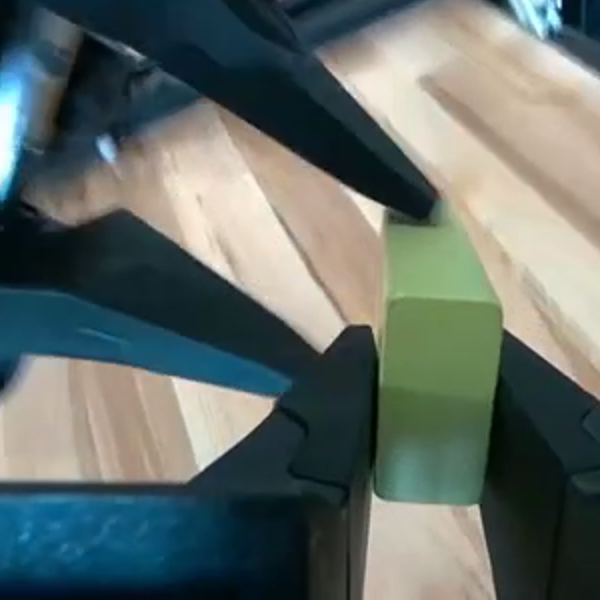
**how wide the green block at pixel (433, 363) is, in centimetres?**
1.5cm

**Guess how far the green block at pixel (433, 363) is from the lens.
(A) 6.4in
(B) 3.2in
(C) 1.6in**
B

